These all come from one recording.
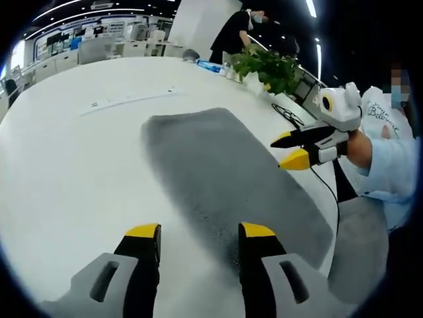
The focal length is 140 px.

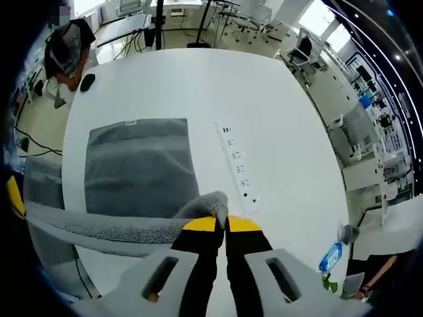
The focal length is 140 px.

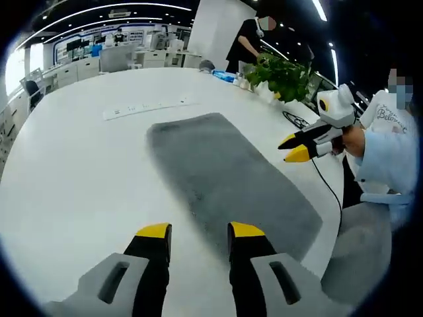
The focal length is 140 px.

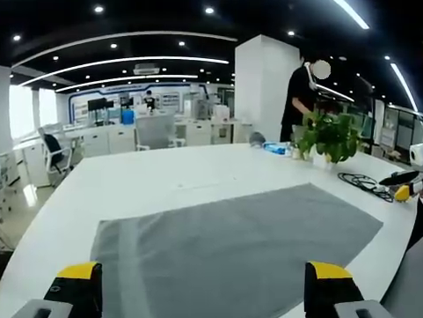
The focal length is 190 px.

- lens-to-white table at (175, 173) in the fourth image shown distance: 71.4 centimeters
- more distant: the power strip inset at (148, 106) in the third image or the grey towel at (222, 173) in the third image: the power strip inset
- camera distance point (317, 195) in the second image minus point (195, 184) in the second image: 9.2 centimeters
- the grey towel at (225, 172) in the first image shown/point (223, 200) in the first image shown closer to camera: point (223, 200) in the first image shown
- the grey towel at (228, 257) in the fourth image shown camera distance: 29.9 centimeters
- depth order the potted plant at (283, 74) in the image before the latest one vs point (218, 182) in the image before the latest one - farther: the potted plant at (283, 74) in the image before the latest one
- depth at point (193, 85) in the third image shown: 57.2 centimeters
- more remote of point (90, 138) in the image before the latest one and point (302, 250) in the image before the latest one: point (90, 138) in the image before the latest one
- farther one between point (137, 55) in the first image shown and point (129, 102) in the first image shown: point (137, 55) in the first image shown
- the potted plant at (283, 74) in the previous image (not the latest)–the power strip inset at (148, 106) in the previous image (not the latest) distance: 62.5 centimeters
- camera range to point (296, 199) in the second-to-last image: 24.0 centimeters
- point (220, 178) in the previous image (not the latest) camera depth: 23.7 centimeters
